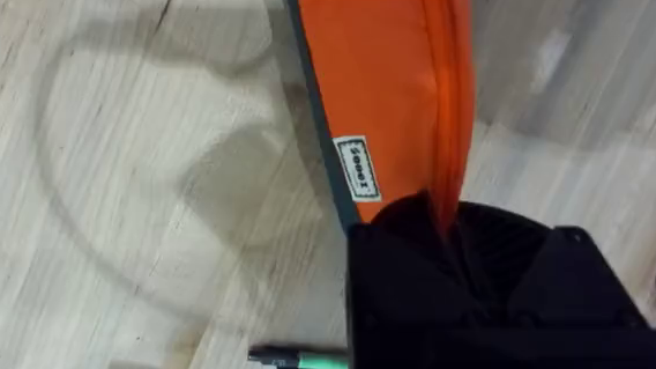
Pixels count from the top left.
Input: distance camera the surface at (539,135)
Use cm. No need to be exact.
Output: roughly 30 cm
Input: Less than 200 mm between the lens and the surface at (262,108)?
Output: no
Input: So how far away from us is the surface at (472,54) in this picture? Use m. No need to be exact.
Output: roughly 0.28 m
